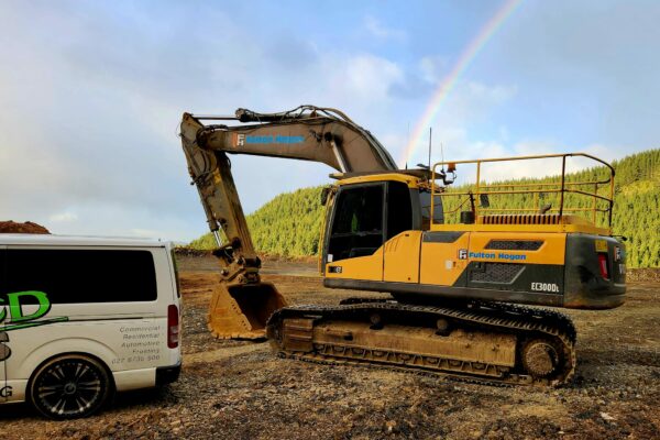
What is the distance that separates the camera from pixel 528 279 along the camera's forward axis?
23.6ft

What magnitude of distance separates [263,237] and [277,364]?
134 feet

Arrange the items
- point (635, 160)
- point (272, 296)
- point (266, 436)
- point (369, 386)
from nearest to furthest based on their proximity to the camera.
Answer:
point (266, 436) < point (369, 386) < point (272, 296) < point (635, 160)

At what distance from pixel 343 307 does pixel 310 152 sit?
3.59 metres

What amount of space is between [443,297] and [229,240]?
551 cm

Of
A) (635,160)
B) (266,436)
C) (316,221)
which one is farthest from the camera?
(316,221)

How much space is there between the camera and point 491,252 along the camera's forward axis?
7.46 meters

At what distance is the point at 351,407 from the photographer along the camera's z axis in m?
6.33

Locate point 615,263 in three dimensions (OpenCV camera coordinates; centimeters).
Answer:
(426, 65, 754)

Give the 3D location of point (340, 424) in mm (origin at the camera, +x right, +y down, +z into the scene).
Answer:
(119, 2323, 5746)

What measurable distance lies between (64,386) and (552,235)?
657 centimetres

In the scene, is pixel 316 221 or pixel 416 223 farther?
pixel 316 221

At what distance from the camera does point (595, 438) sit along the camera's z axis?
5.47 metres

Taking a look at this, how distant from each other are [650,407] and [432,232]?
3675 mm

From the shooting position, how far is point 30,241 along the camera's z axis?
5824mm

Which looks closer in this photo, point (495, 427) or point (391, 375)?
point (495, 427)

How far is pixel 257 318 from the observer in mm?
11422

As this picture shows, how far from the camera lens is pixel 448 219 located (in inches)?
368

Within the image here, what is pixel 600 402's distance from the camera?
22.2ft

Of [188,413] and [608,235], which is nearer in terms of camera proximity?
[188,413]

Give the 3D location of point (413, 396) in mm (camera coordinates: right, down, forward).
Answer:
(1122, 2386, 6820)

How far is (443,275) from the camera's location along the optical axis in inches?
306

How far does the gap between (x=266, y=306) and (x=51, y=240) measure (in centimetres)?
619
